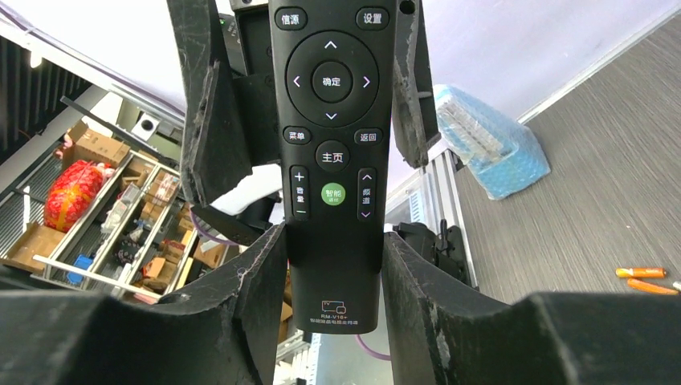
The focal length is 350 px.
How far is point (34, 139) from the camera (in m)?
3.596
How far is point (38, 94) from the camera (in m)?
3.340
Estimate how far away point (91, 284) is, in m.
3.151
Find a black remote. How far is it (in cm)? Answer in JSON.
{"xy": [332, 35], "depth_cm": 10.5}
